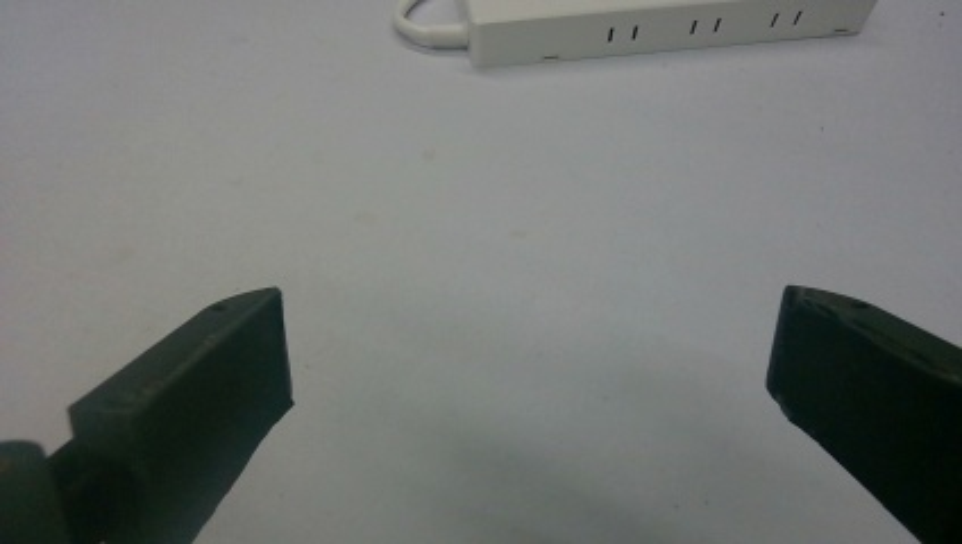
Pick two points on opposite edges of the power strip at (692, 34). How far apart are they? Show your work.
True size ≈ 25.0 cm
Opposite edges: (398, 34), (858, 34)
Size in pixels = 858 - 398 = 460 px
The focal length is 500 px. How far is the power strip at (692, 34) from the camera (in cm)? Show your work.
Distance from the camera = focal length * true size / size in pixels = 500 * 25.0 / 460 = 27.2 cm
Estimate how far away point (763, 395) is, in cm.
14.2
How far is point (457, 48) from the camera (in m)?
0.265
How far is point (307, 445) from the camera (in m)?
0.136
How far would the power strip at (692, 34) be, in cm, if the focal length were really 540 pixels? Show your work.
Distance from the camera = focal length * true size / size in pixels = 540 * 25.0 / 460 = 29.3 cm
